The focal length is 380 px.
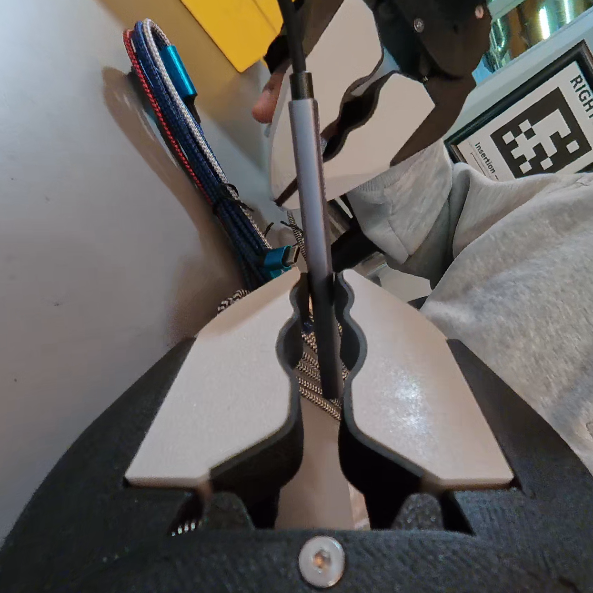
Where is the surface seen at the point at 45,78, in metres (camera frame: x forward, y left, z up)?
(0.161, 0.098, 0.086)

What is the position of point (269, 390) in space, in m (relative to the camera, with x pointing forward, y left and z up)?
(0.080, 0.005, -0.019)

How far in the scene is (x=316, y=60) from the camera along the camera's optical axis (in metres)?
0.156

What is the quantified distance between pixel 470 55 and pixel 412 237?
0.817ft

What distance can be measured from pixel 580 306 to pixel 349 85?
269mm

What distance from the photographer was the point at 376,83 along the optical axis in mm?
173

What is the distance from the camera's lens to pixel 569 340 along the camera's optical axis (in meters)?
0.292

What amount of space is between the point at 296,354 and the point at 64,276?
7.9cm

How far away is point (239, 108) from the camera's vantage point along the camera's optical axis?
0.332 metres

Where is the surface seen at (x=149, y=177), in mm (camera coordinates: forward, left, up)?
(187, 68, 56)

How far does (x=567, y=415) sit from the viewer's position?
271 millimetres

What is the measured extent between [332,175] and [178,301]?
8.4 cm

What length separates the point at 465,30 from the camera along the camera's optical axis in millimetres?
183

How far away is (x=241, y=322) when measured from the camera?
10.1 cm

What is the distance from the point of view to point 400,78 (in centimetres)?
17.4

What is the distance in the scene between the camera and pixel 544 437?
0.066 meters

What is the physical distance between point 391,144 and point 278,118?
0.054m
